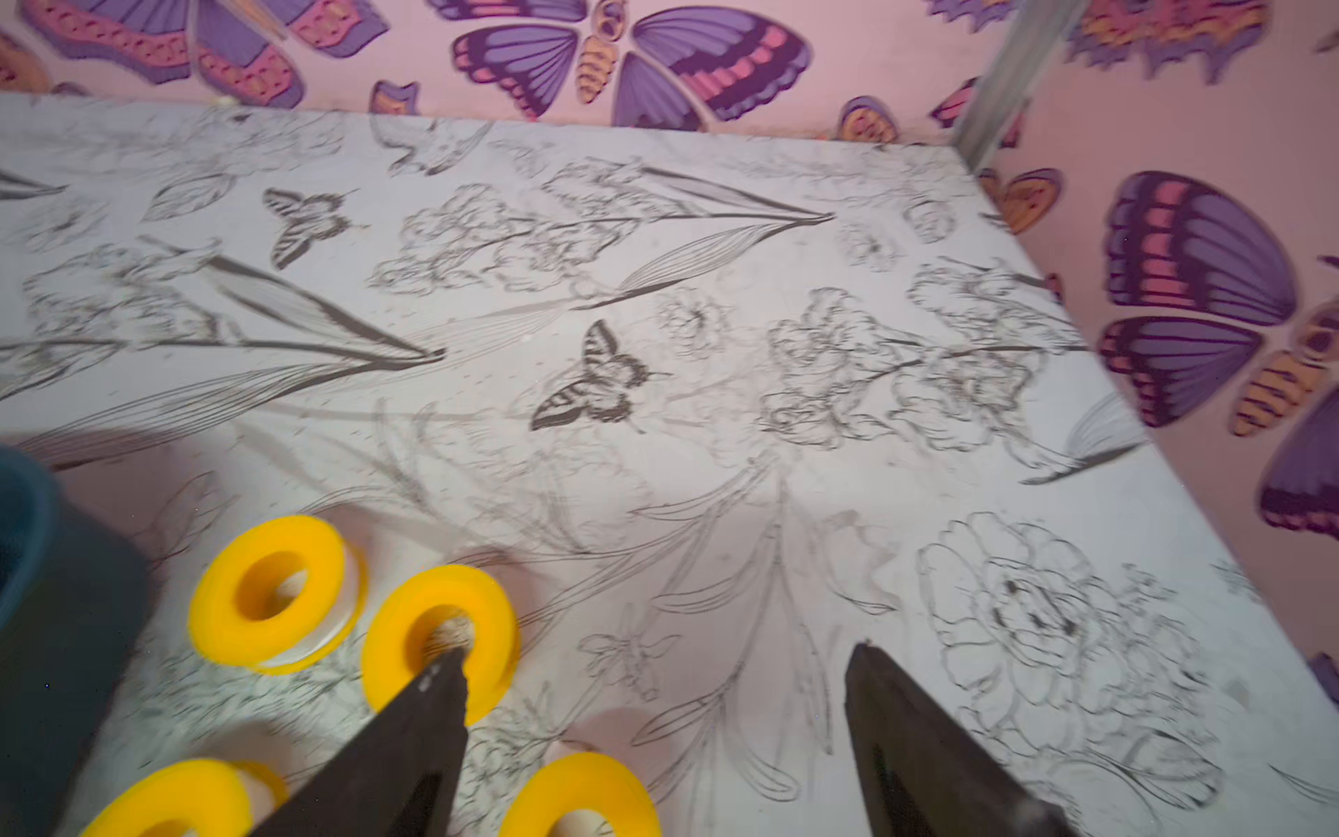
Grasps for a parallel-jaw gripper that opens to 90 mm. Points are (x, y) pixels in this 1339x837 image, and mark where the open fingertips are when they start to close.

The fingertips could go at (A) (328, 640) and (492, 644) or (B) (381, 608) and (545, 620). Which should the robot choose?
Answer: B

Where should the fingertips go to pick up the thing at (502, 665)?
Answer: [[382, 748], [510, 565]]

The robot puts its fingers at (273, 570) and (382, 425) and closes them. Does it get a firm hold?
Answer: No

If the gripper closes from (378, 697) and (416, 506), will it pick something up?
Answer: No

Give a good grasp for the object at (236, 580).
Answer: [[218, 697], [356, 515]]

